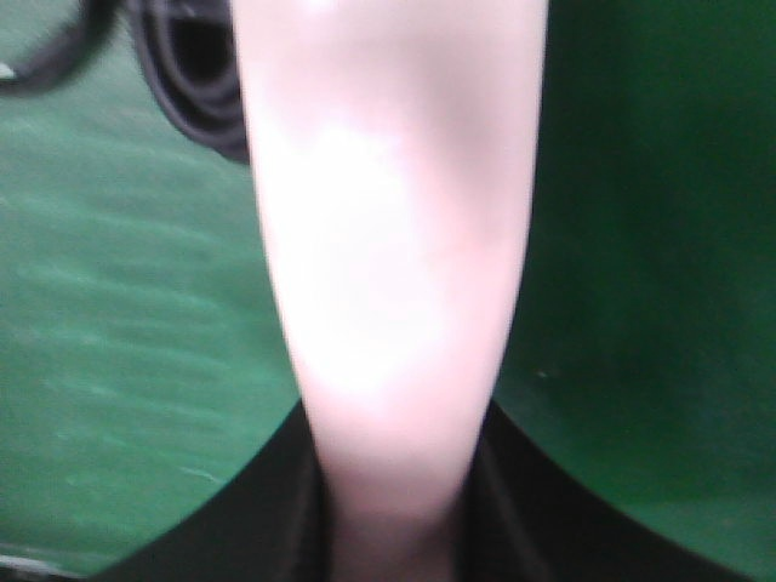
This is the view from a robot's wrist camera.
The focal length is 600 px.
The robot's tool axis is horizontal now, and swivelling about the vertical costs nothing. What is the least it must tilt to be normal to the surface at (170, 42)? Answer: 75 degrees
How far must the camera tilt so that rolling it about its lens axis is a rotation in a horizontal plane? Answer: 28 degrees
